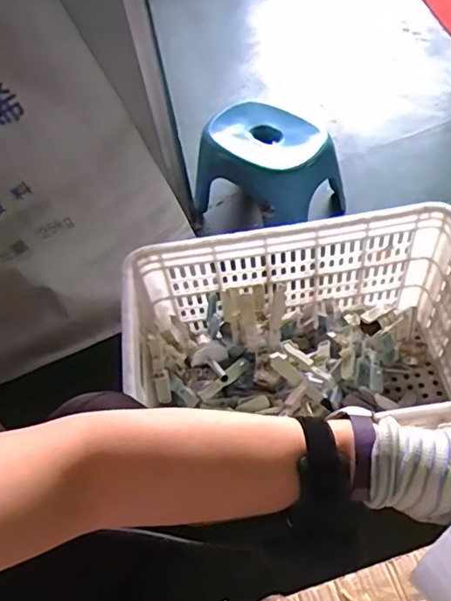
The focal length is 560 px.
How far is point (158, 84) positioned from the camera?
0.97m

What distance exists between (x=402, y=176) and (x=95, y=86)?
751 millimetres

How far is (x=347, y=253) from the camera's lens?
2.949 feet

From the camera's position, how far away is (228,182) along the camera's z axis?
1.25 metres

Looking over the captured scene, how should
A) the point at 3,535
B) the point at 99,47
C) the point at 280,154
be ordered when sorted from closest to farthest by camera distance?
the point at 3,535 < the point at 99,47 < the point at 280,154

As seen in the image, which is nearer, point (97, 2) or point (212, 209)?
point (97, 2)

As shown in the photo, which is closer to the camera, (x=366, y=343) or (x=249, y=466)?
(x=249, y=466)

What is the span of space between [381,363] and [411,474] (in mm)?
580

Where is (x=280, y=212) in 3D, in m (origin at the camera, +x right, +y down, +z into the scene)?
(0.113, -0.179, 1.138)

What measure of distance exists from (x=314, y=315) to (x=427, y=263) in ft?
0.71

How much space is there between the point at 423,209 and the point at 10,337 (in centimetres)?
78.5

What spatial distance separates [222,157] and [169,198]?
0.576 ft

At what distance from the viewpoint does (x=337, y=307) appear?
3.282 feet

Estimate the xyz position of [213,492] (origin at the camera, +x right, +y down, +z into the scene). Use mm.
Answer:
(-7, 123, 352)

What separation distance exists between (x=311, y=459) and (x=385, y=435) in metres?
0.06

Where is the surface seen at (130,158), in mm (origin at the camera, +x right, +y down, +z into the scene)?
(-171, -259, 1046)

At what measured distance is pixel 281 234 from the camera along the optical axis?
85.7 centimetres

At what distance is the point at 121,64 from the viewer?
922mm

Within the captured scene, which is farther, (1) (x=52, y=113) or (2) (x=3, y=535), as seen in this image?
(1) (x=52, y=113)

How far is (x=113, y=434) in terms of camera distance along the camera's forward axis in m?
0.33

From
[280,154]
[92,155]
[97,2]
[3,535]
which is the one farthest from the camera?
[280,154]

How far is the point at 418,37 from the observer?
1.65 metres

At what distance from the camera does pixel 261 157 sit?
46.89 inches
